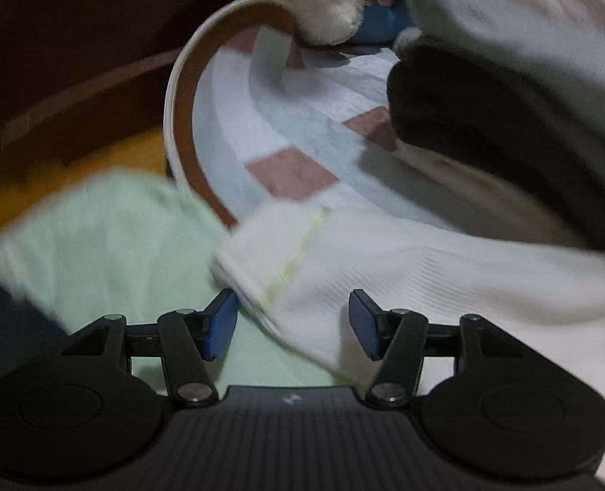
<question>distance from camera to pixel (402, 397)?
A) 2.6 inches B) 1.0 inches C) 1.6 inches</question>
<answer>A) 2.6 inches</answer>
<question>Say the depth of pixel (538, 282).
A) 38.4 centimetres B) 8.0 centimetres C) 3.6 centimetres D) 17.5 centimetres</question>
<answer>D) 17.5 centimetres</answer>
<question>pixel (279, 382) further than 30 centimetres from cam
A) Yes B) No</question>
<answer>B) No</answer>
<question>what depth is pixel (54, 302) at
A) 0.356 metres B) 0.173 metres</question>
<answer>B) 0.173 metres</answer>
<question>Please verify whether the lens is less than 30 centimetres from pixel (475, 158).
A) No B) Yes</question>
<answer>B) Yes</answer>
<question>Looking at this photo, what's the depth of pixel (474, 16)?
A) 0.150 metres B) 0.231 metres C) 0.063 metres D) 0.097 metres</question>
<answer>A) 0.150 metres</answer>
